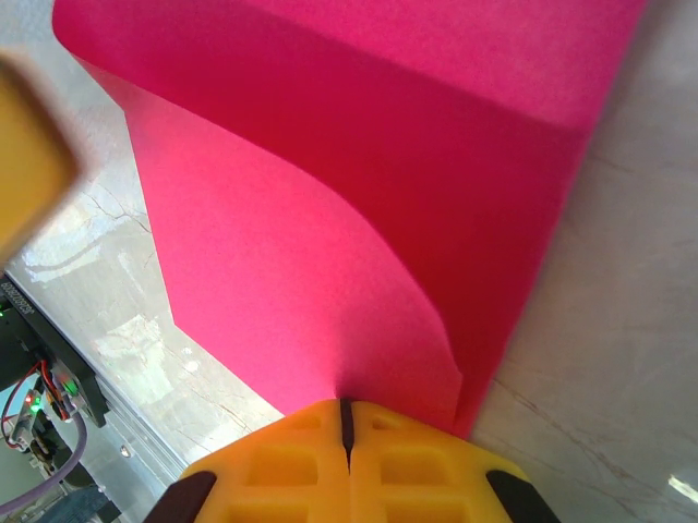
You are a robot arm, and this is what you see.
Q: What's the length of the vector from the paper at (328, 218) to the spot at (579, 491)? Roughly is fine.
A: ~6 centimeters
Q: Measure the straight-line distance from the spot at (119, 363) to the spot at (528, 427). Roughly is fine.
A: ~22 centimeters
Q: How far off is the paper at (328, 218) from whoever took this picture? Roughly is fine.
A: ~7 centimeters
